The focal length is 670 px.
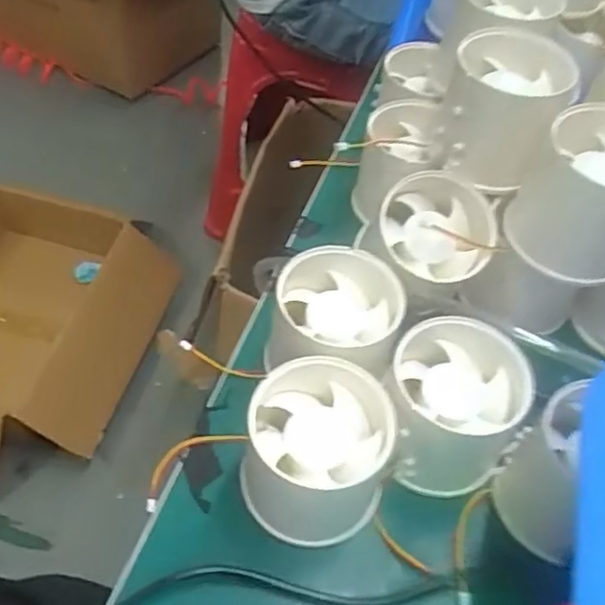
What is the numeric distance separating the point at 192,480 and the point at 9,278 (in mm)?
1202

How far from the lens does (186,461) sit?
0.904ft

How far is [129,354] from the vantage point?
138.9 centimetres

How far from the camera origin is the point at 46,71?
5.169 feet

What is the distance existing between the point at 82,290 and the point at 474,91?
45.76 inches

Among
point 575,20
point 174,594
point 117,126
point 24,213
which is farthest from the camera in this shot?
point 117,126

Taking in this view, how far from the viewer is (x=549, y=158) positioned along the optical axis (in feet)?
0.940

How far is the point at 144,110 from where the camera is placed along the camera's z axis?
157.0 cm

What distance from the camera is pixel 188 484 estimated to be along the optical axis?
271 mm

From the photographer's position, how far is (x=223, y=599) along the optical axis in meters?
0.245

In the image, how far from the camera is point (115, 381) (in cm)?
142.0

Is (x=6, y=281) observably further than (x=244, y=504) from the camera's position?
Yes

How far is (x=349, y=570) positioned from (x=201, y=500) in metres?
0.063

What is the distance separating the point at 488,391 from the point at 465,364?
0.014m

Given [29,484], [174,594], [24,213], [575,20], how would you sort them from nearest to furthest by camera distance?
[174,594]
[575,20]
[29,484]
[24,213]

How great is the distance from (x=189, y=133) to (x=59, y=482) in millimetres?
884

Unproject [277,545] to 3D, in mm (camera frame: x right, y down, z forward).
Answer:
(-10, 92, 257)

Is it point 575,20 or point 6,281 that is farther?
point 6,281

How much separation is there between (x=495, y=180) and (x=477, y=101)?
38 millimetres

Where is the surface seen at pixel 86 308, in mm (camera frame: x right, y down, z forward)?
(-433, 12, 1344)

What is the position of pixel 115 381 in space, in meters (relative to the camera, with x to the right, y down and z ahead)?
(-0.396, 0.166, 1.420)

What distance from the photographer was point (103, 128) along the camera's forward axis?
64.74 inches

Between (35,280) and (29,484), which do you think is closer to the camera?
(29,484)
